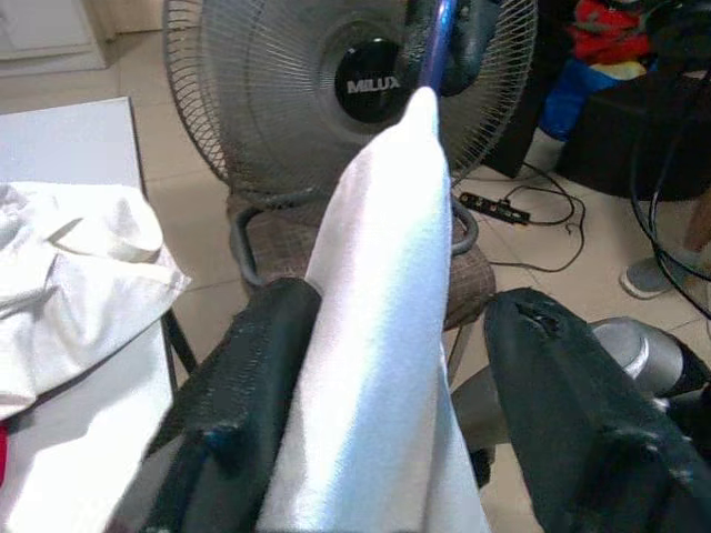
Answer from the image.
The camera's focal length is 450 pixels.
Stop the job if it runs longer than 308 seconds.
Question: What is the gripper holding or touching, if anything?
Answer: There is a white cloth between its dark fingers.

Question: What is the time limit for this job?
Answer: 308 seconds

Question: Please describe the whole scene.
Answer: A white cloth is held up in front of the camera, between the dark fingers of a gripper, with its top pinched by another dark gripper next to a thin blue-purple rod. Behind it, a fan rests on or near a brown seat on a tiled floor, with a black power strip and cables to the right. More white fabric lies on a white table at the left.

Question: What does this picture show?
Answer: It shows a white cloth being held up by dark grippers in a room with a fan, a white table and cables on a tiled floor.

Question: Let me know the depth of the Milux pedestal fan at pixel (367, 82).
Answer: 551 mm.

